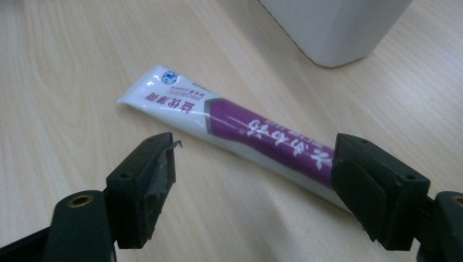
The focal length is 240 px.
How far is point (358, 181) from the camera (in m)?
0.080
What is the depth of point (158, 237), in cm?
14.1
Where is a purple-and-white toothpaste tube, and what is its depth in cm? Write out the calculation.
Position in the image: (164, 95)
Edge pixels: (233, 151), (252, 112)
Apparent size = √((252 - 233)² + (151 - 112)²) = 43 px
Real size ≈ 2.8 cm
Depth = focal length · real size / apparent size = 240 · 2.8 / 43 = 15.6 cm
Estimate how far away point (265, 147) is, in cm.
14.0
